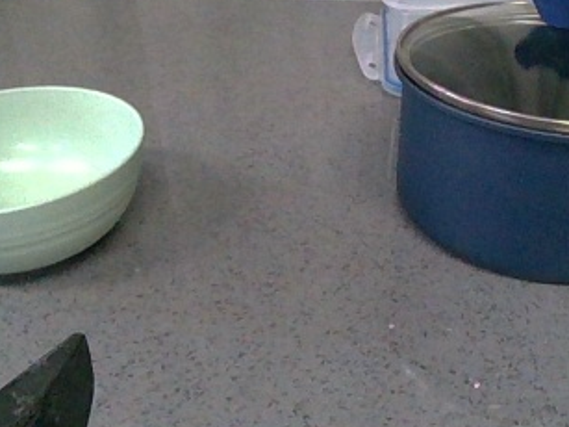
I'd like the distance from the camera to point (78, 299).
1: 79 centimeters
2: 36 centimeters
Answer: 2
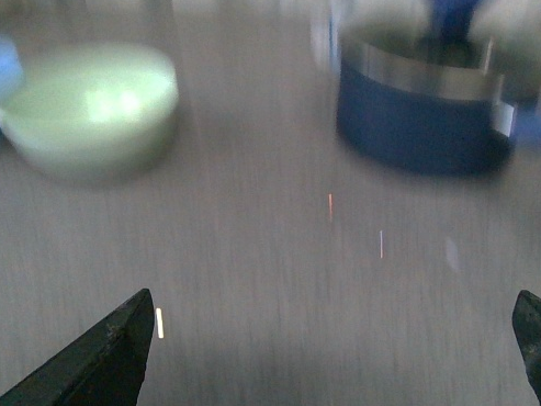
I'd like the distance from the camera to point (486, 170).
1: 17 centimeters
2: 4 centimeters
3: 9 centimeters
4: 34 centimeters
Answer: 4
